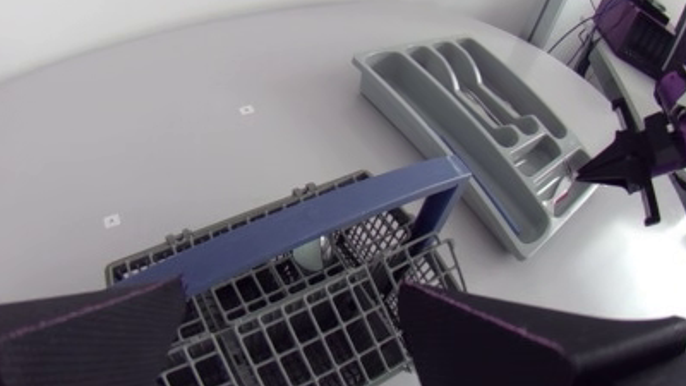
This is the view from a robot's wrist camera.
depth from camera for pixel (156, 297)
1) 84 millimetres
2) 42 millimetres
1) 84 millimetres
Where along the depth axis is pixel (311, 307), counting from the camera?
1) 347 millimetres
2) 232 millimetres
2) 232 millimetres
Now find how far pixel (156, 297) is from pixel (165, 302). Use millimetres.
6 millimetres
Estimate the distance from the camera to pixel (165, 302).
1) 41 millimetres
2) 89 millimetres
3) 195 millimetres
4) 428 millimetres
2) 89 millimetres
Find the distance between pixel (194, 31) and the camera.
1) 614 millimetres
2) 334 millimetres
1) 614 millimetres
Depth of pixel (16, 83) from the viewer?
1) 861 millimetres
2) 252 millimetres
3) 466 millimetres
4) 136 millimetres
3) 466 millimetres
Guess how far pixel (26, 72) is from the lens.
1) 294 millimetres
2) 487 millimetres
2) 487 millimetres
